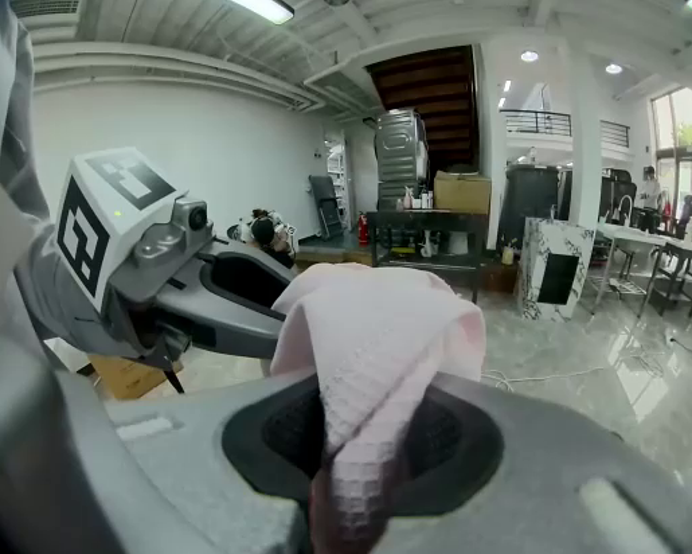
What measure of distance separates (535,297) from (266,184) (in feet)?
10.864

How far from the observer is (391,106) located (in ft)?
7.721

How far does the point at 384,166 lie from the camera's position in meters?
2.147

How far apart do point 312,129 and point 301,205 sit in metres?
1.387

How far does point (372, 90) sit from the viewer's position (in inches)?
89.09

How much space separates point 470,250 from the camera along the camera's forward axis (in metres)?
2.074

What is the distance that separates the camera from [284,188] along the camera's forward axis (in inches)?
112.61

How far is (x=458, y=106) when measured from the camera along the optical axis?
198.9cm

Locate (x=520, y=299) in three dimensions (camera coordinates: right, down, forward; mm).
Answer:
(1546, 223, 1432)

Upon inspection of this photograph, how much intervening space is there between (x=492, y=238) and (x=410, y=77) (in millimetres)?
2296

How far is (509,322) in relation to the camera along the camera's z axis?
4.432ft

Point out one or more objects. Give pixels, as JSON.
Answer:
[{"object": "waffle-textured cloth", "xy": [372, 369]}]

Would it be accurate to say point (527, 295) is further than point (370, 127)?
No

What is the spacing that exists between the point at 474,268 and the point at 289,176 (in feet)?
9.283

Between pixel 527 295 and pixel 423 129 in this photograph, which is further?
pixel 423 129

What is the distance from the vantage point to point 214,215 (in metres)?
2.103

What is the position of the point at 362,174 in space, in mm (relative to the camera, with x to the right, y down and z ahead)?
(324, -2249, 4099)

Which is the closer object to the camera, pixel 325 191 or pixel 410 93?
pixel 410 93
